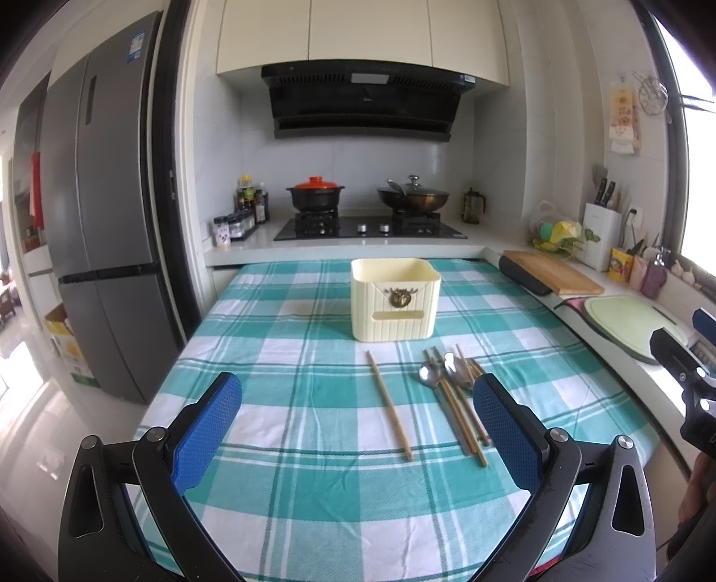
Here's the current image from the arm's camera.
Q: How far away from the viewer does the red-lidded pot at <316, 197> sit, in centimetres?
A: 105.7 centimetres
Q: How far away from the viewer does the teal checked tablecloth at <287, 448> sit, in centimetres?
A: 30.9 centimetres
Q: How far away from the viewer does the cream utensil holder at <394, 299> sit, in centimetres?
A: 48.3 centimetres
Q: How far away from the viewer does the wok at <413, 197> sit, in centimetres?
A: 102.4 centimetres
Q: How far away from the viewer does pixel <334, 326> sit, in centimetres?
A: 57.6 centimetres
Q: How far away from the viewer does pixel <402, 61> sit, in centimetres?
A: 78.8 centimetres
